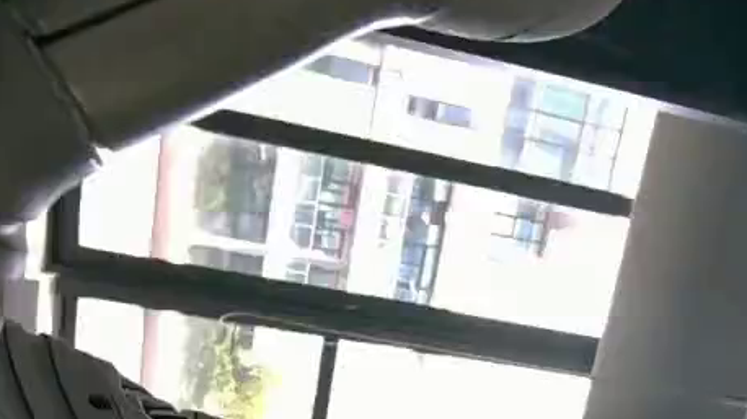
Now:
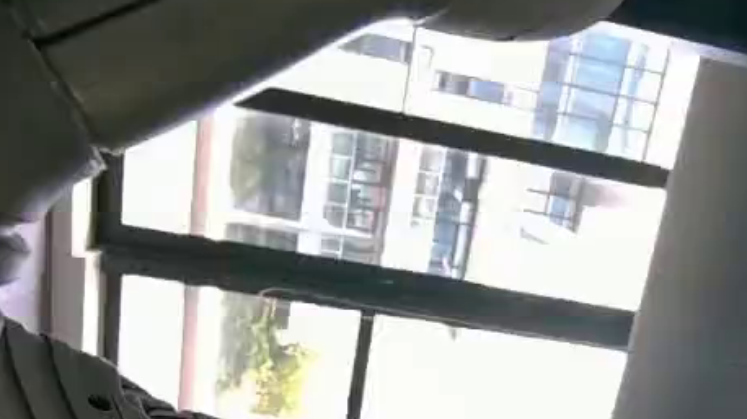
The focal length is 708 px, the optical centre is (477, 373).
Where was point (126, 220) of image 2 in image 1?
[83, 242]
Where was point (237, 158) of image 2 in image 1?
[201, 180]
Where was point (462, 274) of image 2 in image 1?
[429, 297]
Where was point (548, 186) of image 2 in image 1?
[515, 210]
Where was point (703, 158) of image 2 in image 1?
[666, 187]
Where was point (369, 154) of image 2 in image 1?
[337, 175]
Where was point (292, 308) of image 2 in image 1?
[256, 331]
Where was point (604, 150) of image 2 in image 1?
[569, 177]
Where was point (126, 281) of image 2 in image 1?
[82, 303]
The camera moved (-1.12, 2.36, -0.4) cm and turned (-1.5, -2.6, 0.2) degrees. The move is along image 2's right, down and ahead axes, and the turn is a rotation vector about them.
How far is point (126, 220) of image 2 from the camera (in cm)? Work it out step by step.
In image 1: (83, 242)
Lens distortion: small
With the camera's turn undone = (83, 242) rotated by (1.5, 2.6, -0.2) degrees = (122, 227)
Shift in y = 227 - 220 = 7 px, too small to triangulate
Estimated depth ≈ 307.0 cm
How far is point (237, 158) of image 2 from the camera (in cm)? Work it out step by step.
In image 1: (201, 180)
Lens distortion: small
With the camera's turn undone = (201, 180) rotated by (1.5, 2.6, -0.2) degrees = (235, 164)
Shift in y = 164 - 158 = 6 px, too small to triangulate
Estimated depth ≈ 303.5 cm
